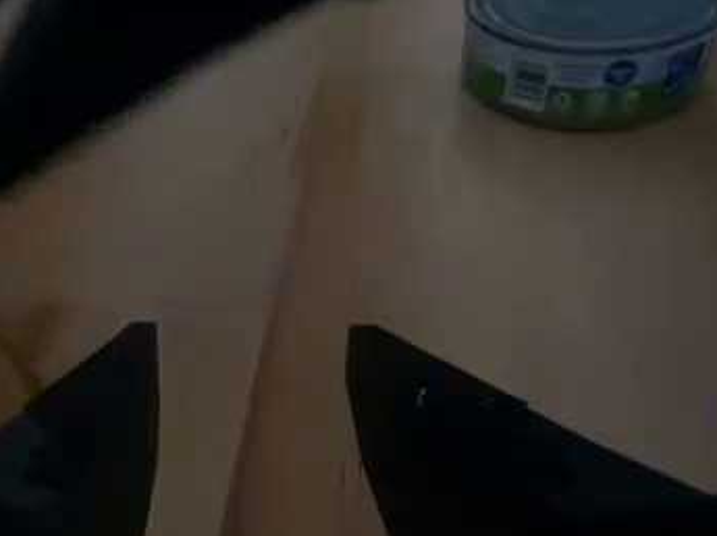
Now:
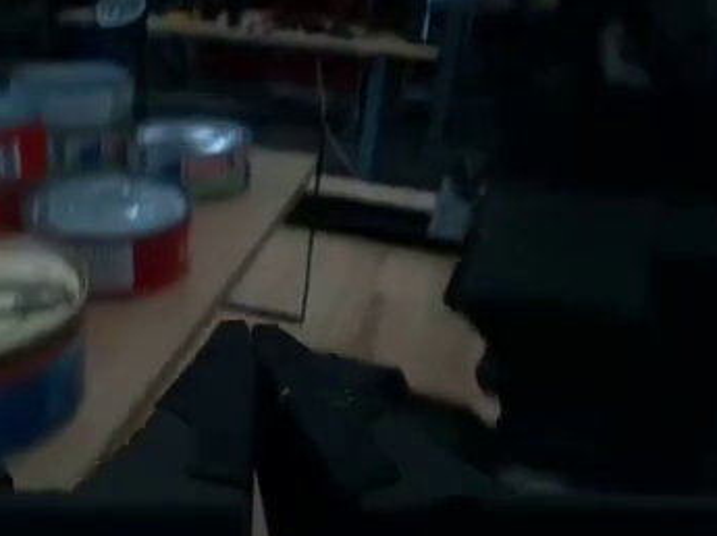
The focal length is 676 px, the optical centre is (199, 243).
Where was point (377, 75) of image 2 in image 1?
out of view
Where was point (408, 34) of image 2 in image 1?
out of view
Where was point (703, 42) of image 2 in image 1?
moved
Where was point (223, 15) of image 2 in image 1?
out of view
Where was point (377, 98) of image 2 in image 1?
out of view
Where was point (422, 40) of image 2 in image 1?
out of view
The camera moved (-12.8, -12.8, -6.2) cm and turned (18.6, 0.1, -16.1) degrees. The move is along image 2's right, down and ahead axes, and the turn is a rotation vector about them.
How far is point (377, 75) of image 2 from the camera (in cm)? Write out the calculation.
In image 1: out of view, so can't triangulate
Depth by eye: about 294.7 cm
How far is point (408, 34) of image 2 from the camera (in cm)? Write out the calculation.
In image 1: out of view, so can't triangulate
Depth by eye: about 265.2 cm
